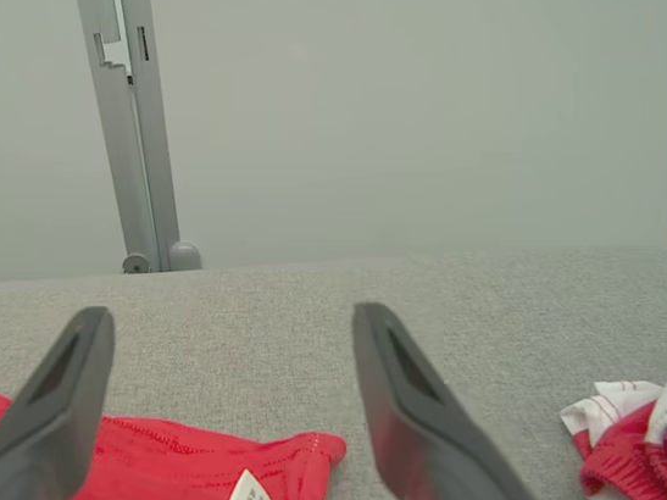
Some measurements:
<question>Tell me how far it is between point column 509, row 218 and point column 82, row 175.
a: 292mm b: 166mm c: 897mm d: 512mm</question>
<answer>d</answer>
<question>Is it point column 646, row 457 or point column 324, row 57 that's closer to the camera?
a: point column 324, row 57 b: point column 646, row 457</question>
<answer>b</answer>
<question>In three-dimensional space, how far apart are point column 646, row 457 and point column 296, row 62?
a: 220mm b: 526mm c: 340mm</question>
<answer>b</answer>
